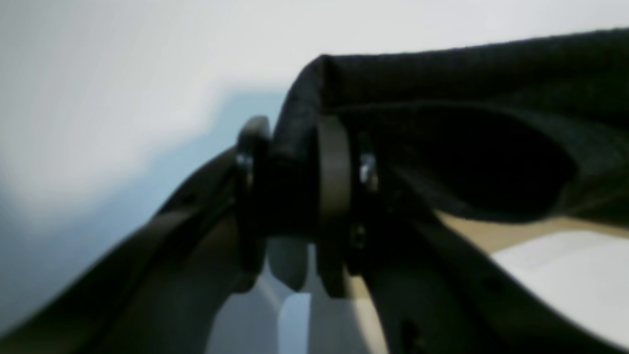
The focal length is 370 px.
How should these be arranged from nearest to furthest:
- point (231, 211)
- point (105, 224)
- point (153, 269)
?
point (153, 269)
point (231, 211)
point (105, 224)

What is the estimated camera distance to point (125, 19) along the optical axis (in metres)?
0.151

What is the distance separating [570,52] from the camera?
0.426 feet

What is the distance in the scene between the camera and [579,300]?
0.126 meters

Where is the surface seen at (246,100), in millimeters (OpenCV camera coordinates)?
(-26, -29, 139)

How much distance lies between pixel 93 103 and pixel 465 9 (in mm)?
152

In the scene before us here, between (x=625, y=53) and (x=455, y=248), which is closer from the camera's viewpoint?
(x=455, y=248)

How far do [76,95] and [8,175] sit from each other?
0.125 feet

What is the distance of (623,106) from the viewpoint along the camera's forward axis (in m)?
0.131

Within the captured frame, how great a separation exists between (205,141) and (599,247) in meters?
0.140

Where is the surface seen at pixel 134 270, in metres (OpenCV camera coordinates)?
(-0.030, 0.016, 0.061)

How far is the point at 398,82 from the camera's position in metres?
0.134

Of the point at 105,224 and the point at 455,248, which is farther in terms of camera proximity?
the point at 105,224

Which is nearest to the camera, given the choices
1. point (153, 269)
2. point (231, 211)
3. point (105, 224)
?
point (153, 269)

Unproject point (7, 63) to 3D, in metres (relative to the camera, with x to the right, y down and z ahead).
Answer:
(-0.128, -0.047, 0.145)

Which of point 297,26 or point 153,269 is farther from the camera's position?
point 297,26

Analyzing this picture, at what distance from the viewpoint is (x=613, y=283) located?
128mm

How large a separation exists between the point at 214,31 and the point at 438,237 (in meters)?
0.122

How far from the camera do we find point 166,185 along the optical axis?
0.130 metres

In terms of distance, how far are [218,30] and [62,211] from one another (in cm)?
9.1

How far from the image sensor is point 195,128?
136mm

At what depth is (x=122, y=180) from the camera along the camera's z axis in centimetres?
13.1

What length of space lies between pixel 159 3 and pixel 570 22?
0.548ft
